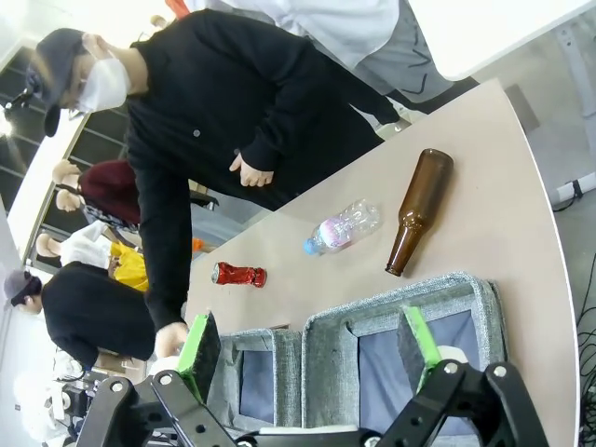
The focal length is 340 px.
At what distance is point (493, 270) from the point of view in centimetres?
38.9

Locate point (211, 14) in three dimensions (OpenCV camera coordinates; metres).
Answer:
(-0.182, -0.457, 0.591)

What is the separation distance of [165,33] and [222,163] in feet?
1.101

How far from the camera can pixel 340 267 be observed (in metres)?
0.627

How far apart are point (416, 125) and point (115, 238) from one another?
2.599 metres

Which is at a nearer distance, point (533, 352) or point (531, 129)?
point (533, 352)

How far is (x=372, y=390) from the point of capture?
0.472 m

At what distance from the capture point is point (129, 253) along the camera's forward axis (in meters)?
2.427

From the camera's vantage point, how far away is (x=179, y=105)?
67.0 centimetres

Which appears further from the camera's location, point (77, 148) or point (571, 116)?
point (77, 148)

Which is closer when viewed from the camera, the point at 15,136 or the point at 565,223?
the point at 565,223

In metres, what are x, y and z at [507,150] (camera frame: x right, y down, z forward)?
(0.301, -0.118, 0.413)

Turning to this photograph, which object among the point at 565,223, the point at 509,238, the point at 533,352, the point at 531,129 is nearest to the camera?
the point at 533,352

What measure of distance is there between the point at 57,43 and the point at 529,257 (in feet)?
2.912

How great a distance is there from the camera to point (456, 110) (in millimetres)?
510

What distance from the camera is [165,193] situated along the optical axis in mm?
782

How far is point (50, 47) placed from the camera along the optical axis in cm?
47.7

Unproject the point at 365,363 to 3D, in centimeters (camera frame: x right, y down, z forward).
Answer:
(10.5, 20.6, 49.8)

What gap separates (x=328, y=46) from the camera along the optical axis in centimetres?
83.5

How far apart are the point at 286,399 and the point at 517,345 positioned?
374mm

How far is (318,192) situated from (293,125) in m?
0.163

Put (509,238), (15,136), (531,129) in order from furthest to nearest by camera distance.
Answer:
(15,136)
(531,129)
(509,238)

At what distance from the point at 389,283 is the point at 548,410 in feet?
1.025
